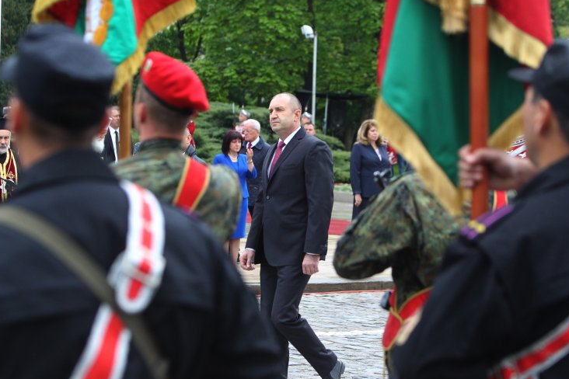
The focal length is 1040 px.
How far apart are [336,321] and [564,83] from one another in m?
8.03

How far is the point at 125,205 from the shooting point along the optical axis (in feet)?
7.30

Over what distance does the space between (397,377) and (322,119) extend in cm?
3979

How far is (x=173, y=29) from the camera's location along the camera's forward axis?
4468 centimetres

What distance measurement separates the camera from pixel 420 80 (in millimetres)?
3614

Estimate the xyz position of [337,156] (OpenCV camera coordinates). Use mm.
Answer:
(1688, -1047, 32998)

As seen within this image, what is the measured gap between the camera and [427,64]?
3.61 m

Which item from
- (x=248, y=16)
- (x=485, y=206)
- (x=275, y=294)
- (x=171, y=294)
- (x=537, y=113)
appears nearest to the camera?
(x=171, y=294)

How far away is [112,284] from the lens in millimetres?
2129

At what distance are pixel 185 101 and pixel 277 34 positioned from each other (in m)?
34.2

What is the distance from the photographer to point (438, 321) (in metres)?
2.49

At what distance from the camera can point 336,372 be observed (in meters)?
7.22

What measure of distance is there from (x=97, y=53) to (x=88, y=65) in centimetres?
7

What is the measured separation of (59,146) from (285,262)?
5.17 metres

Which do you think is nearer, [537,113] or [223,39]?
[537,113]

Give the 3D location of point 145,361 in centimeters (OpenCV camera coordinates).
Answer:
(-29, 36, 220)

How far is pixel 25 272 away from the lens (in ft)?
6.67

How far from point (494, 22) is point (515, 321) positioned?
152cm

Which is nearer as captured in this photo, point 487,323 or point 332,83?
point 487,323

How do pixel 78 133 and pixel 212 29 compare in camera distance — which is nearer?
pixel 78 133

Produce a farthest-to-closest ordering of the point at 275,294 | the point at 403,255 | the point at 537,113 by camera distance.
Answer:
the point at 275,294, the point at 403,255, the point at 537,113

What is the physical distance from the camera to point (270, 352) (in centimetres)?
256

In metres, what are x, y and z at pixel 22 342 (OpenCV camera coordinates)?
(-0.51, 0.30, 2.01)
